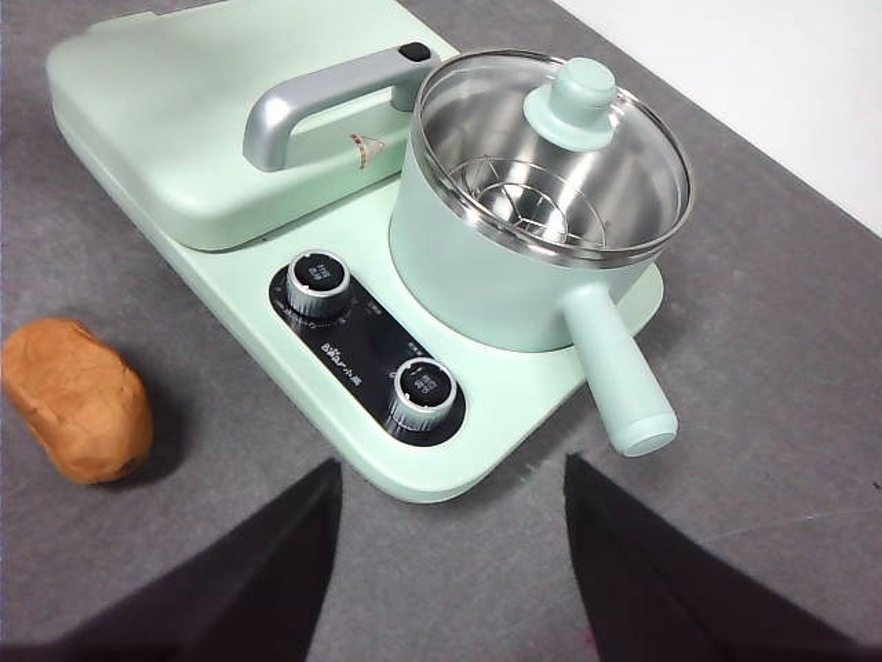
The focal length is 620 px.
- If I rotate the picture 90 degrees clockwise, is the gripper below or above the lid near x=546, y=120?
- Above.
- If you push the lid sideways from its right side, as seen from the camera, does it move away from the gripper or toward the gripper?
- Toward the gripper.
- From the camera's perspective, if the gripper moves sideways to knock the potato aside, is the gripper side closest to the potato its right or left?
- Left.
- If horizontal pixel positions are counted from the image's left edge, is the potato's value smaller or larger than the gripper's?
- Smaller.
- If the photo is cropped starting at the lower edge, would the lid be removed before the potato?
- No.
